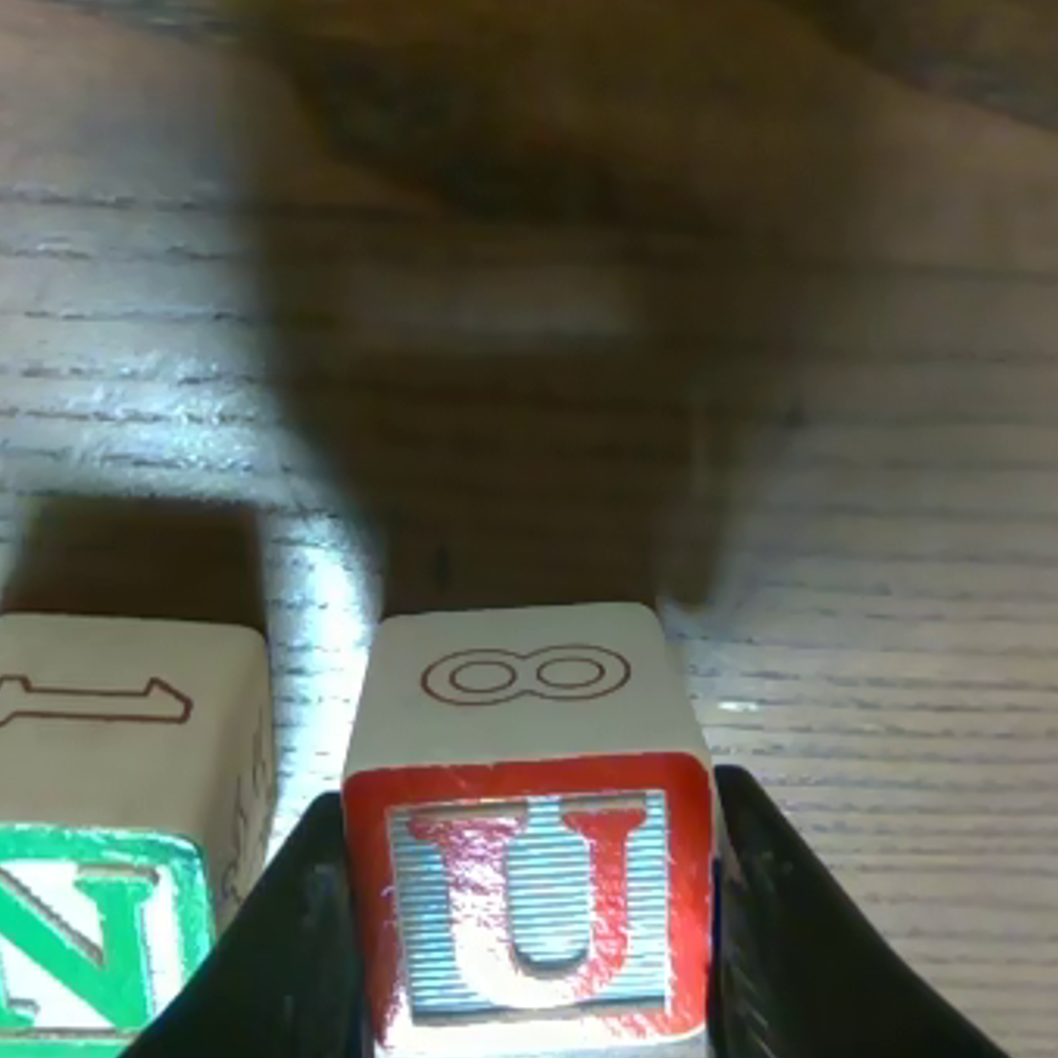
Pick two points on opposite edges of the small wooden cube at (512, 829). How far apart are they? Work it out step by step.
Real size ≈ 2.9 cm
Opposite edges: (350, 842), (711, 815)
Size in pixels = √((711 - 350)² + (842 - 815)²) = 362 px
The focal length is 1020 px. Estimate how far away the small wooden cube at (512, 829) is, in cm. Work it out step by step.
Distance = focal length × real size / size in pixels = 1020 × 2.9 / 362 = 8.2 cm
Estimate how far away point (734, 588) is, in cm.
10.9
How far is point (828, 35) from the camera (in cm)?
8.5
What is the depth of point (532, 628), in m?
0.103
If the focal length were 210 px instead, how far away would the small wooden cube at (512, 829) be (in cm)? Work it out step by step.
Distance = focal length × real size / size in pixels = 210 × 2.9 / 362 = 1.7 cm
